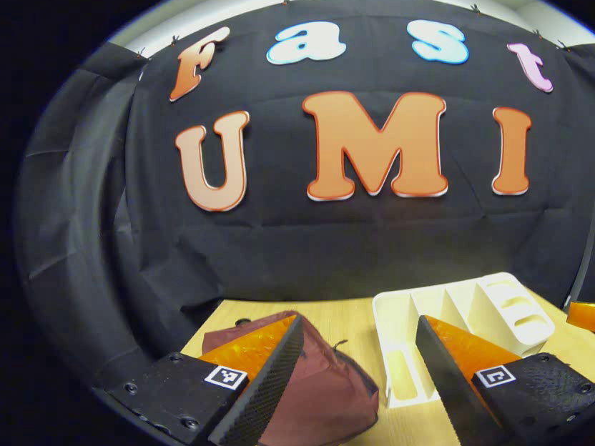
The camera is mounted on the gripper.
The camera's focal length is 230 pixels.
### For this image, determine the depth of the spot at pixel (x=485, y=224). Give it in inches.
21.0in

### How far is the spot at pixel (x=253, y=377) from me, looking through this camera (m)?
0.083m

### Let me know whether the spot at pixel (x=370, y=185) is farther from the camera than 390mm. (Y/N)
Y

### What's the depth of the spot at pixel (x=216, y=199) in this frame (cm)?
67.5cm

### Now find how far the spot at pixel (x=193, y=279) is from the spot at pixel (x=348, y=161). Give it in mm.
740mm

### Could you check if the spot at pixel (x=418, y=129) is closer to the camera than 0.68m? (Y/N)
Y

